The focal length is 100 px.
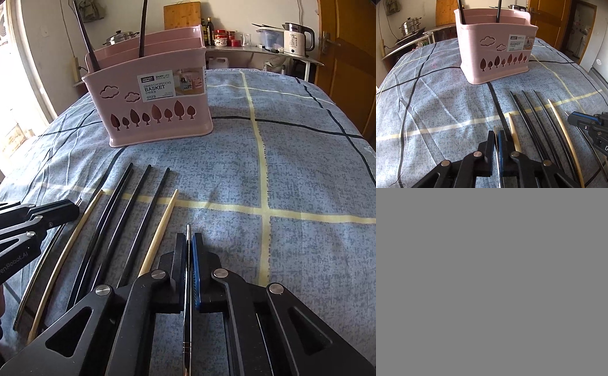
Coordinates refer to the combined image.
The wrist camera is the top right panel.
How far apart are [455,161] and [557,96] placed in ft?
0.655

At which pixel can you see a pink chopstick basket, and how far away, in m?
[495,46], 0.158 m

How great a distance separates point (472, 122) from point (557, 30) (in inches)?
72.25

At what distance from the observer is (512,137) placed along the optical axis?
0.120 meters

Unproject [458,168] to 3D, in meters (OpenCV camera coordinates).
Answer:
(-0.026, 0.054, 0.060)

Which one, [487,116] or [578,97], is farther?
[578,97]

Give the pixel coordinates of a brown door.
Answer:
(548, 15)

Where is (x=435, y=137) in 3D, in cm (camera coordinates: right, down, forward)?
(-7.6, 5.4, 11.4)

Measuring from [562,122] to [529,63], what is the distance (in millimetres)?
180

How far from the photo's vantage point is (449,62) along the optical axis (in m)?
0.247

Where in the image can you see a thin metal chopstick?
(497, 159)

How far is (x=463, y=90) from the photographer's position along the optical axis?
175 millimetres

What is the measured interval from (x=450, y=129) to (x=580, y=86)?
307mm

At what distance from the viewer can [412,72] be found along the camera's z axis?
0.754 feet

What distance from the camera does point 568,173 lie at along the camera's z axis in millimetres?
78

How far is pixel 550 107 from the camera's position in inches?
6.12

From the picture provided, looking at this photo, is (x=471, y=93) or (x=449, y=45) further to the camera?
(x=449, y=45)

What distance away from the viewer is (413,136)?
0.363 ft

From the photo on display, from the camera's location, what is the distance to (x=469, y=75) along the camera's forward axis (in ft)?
0.629

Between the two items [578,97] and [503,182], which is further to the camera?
[578,97]
